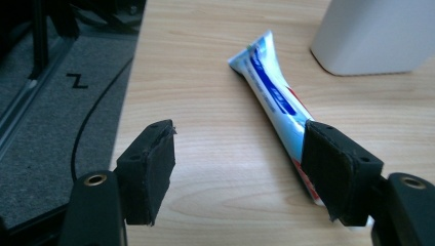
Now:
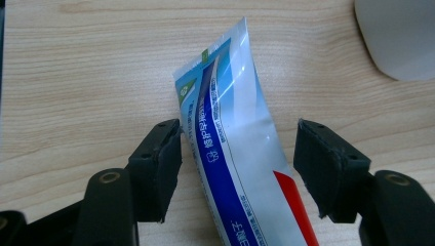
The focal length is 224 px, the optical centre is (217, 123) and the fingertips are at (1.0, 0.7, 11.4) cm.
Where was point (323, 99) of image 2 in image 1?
[297, 81]
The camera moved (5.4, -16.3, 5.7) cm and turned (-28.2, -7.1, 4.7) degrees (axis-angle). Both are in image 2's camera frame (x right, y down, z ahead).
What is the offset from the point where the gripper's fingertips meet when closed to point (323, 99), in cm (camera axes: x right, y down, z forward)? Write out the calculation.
Match in image 1: (297, 81)
Lens distortion: small
Without the rotation = (297, 81) rotated by (28.2, 7.1, -4.7) degrees = (348, -77)
Disparity in y = -77 - 99 = -176 px
Pixels from centre = -77 - 123 = -200 px
Depth = (focal length * move down - pixels from centre * move ahead) / disparity = (224 * (-16.3) - (-200) * 5.7) / (-176) = (-3651.2 - (-1140)) / (-176) = -2511.2 / (-176) = 14.3 cm
Right of the camera = (x - centre x) * depth / focal length = (323 - 217) * 14.3 / 224 = 6.8 cm
Down from the camera = (y - centre y) * depth / focal length = (99 - 123) * 14.3 / 224 = -1.5 cm
Offset = (right, down, depth) - fingertips = (6.8, -1.5, 14.3) - (1.0, 0.7, 11.4) = (5.8, -2.2, 2.9) cm
Between the fingers? no
